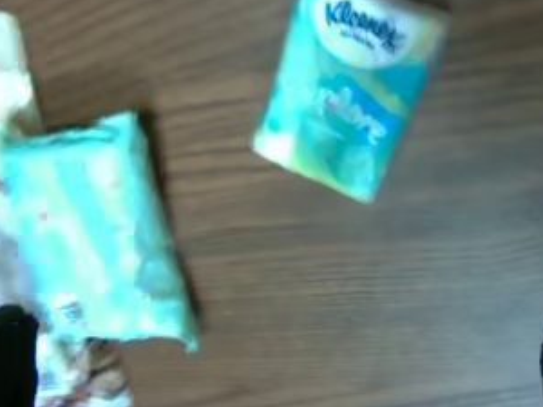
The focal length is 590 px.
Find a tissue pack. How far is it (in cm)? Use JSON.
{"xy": [348, 85], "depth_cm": 20.8}
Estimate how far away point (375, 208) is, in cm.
25.4
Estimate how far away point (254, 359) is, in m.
0.303
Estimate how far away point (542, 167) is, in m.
0.227
